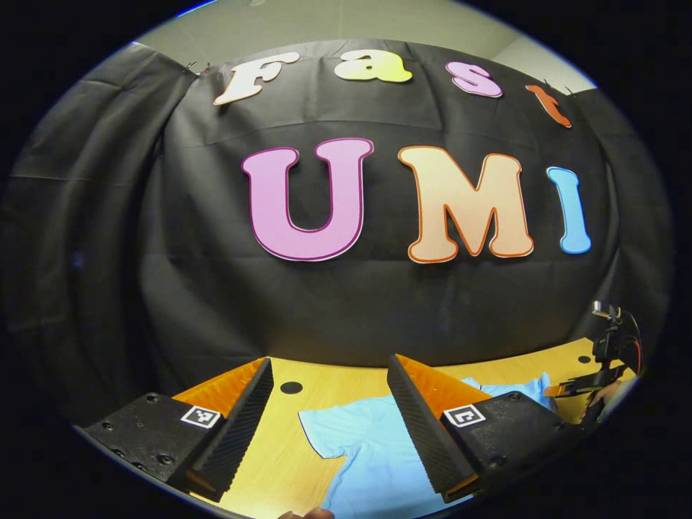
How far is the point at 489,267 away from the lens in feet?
1.447

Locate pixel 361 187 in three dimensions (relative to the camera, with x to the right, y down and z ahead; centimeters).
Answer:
(3.3, -17.0, 45.4)

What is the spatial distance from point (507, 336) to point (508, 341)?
0.064 ft

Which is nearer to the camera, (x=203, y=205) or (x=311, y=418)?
(x=311, y=418)

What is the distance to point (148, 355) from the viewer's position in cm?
48.0

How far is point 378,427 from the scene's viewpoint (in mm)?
301

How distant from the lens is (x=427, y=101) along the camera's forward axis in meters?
0.464

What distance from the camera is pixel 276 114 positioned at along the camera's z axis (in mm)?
509

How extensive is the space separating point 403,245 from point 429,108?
44.2cm

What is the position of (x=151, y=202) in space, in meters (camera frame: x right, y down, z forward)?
(-0.609, -0.210, 0.514)

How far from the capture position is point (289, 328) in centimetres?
51.8

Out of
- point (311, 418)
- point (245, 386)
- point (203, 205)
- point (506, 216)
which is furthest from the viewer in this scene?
point (203, 205)

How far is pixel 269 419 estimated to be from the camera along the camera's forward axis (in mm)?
319

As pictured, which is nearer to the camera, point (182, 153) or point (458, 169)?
point (458, 169)

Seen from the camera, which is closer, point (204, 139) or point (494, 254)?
point (494, 254)

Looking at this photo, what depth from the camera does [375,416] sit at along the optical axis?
1.102 ft

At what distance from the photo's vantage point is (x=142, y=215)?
1.671 ft

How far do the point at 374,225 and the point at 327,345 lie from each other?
1.098ft

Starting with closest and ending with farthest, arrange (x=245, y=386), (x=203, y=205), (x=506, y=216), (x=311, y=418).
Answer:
1. (x=245, y=386)
2. (x=311, y=418)
3. (x=506, y=216)
4. (x=203, y=205)

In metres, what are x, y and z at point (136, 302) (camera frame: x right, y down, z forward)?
(-0.660, 0.152, 0.490)

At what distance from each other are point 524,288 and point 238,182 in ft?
2.495

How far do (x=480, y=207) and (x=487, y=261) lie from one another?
0.442ft

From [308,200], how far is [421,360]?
505 millimetres
